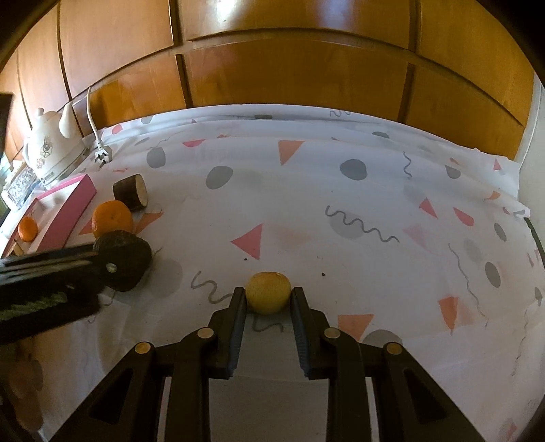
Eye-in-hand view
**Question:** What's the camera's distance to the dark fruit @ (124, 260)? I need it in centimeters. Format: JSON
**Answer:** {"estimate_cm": 12.0}

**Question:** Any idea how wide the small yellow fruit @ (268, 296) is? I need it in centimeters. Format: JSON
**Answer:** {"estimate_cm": 2.5}

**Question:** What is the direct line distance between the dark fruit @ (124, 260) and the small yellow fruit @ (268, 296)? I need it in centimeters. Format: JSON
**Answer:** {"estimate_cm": 10.1}

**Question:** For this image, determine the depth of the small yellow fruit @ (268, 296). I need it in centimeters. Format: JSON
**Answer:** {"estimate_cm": 10.8}

